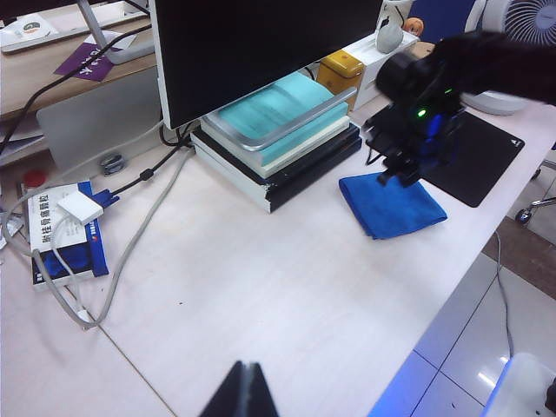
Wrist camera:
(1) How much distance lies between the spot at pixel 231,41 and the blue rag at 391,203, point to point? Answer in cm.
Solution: about 41.7 cm
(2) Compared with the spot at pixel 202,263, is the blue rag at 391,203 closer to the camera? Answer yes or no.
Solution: no
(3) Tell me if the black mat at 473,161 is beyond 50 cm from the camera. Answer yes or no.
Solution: yes
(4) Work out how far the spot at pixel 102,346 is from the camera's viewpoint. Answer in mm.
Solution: about 534 mm
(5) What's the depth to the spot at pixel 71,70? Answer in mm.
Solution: about 703 mm
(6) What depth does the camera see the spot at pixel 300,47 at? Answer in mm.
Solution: about 685 mm
